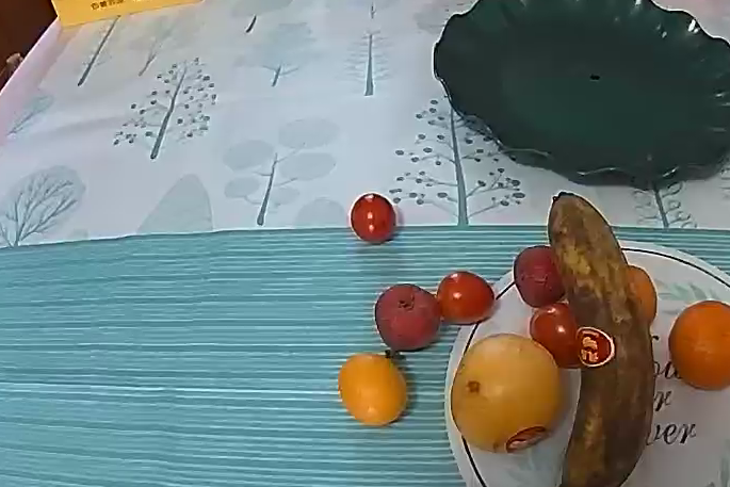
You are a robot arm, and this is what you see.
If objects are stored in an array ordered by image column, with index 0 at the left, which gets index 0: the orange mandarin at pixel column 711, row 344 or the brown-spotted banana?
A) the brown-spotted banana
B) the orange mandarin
A
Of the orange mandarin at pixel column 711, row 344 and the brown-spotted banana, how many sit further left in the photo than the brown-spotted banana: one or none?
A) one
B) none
B
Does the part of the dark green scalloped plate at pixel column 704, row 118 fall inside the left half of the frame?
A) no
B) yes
A
